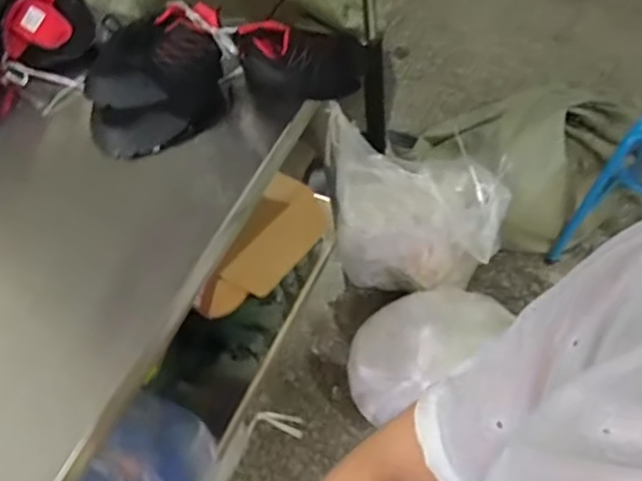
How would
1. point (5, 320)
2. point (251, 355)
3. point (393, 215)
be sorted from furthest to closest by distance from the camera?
point (5, 320) > point (393, 215) > point (251, 355)

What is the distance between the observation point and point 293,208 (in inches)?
44.33

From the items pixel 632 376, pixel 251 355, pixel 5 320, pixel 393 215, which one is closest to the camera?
pixel 632 376

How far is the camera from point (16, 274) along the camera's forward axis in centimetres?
137.0

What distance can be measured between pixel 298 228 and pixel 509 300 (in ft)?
2.317

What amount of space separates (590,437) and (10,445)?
1.510 metres

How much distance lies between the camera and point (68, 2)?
3.540ft

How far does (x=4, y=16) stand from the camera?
1.070 meters

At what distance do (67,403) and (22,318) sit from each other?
24.5 cm

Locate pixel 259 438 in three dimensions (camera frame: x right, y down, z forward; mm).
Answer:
(-144, 471, 1415)

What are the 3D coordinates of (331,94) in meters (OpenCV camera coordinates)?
(0.017, -0.230, 0.944)

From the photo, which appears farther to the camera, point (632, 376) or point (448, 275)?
point (448, 275)

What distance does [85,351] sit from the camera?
4.930 ft

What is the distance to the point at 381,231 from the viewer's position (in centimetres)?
128.1

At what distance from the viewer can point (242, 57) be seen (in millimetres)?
893

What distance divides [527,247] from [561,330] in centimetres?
133.1

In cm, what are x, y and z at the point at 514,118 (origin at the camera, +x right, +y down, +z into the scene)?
(55.4, -34.9, 167.8)

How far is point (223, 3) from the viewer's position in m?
1.627

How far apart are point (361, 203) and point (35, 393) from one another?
0.914 meters

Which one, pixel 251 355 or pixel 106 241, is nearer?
pixel 251 355

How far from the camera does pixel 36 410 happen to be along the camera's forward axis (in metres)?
1.462

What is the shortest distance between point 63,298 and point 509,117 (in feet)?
4.169

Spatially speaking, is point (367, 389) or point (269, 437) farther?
point (269, 437)
